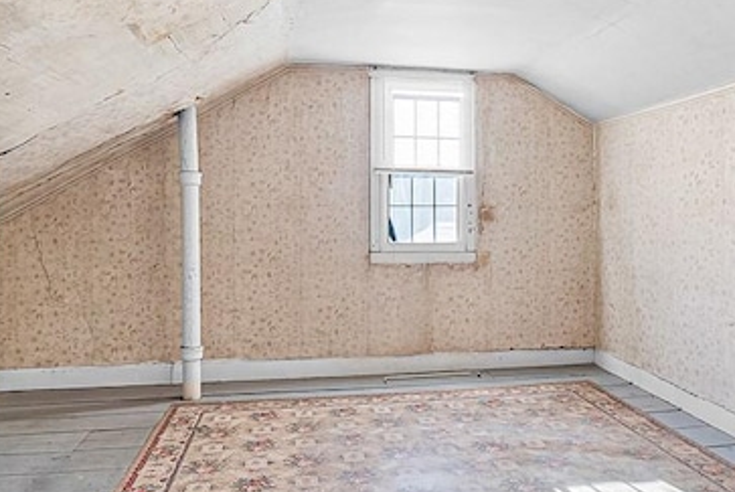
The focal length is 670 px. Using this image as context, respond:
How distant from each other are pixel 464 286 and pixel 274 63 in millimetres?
2094

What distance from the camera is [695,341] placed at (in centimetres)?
380

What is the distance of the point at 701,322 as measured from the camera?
374 cm

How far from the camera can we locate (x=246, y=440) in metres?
3.58

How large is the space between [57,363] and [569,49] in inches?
153

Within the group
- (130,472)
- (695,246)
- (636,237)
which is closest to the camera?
(130,472)

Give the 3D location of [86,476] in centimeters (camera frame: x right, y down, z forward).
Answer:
(-125, 102, 317)

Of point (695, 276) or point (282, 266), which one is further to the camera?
point (282, 266)

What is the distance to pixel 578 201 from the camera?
16.6 ft

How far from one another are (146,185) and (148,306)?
83 centimetres

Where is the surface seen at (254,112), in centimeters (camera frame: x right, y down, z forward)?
(-78, -94, 472)

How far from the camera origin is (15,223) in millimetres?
4595

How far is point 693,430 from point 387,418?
1.66 meters

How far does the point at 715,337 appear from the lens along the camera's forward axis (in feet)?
11.8

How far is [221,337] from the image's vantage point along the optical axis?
15.7ft

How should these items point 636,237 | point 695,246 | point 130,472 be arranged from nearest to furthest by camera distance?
point 130,472, point 695,246, point 636,237

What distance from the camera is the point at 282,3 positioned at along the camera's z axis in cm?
321

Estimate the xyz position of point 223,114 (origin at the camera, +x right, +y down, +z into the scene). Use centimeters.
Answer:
(-99, -92, 471)

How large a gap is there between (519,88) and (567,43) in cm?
115

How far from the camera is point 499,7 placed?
3.27 meters

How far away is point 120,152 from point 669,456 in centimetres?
376

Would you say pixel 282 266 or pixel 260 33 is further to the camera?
pixel 282 266
